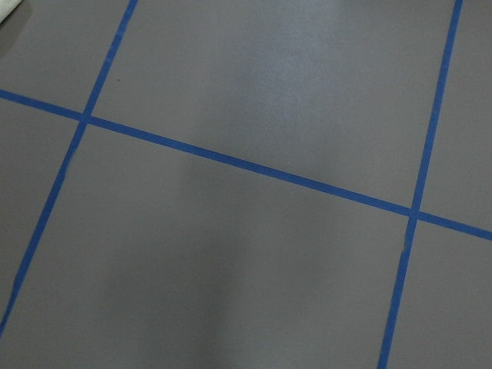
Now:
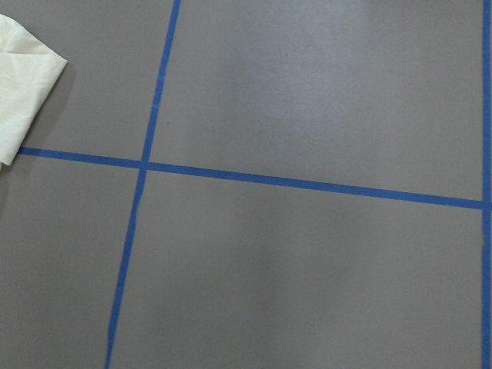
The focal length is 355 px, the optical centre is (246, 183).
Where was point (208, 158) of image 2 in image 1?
[154, 123]
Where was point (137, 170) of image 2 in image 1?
[77, 122]
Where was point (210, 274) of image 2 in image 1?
[133, 240]
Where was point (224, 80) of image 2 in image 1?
[185, 46]
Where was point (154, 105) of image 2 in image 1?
[108, 59]
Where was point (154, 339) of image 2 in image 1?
[62, 298]
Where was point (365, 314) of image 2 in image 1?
[282, 302]
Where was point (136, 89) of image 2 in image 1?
[92, 39]
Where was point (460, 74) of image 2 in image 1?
[418, 84]
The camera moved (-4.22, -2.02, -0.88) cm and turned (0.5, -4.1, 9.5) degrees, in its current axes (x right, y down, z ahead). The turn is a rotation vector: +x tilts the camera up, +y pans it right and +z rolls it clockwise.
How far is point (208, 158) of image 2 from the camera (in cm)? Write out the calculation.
Same point in image 1: (154, 123)
Lens distortion: small
With the camera's turn undone = (154, 123) rotated by (-0.5, 4.1, -9.5) degrees = (172, 141)
Shift in x = 172 - 208 = -36 px
Pixels from centre = 172 - 246 = -74 px
Depth = (focal length × move right - pixels from centre × move ahead) / shift = (355 × (-4.22) - (-74) × (-0.88)) / (-36) = (-1498.1 - 65.12) / (-36) = -1563.22 / (-36) = 43.4 cm
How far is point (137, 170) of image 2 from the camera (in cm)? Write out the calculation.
Same point in image 1: (77, 122)
Lens distortion: small
With the camera's turn undone = (77, 122) rotated by (-0.5, 4.1, -9.5) degrees = (100, 153)
Shift in x = 100 - 137 = -37 px
Pixels from centre = 100 - 246 = -146 px
Depth = (focal length × move right - pixels from centre × move ahead) / shift = (355 × (-4.22) - (-146) × (-0.88)) / (-37) = (-1498.1 - 128.48) / (-37) = -1626.58 / (-37) = 44.0 cm
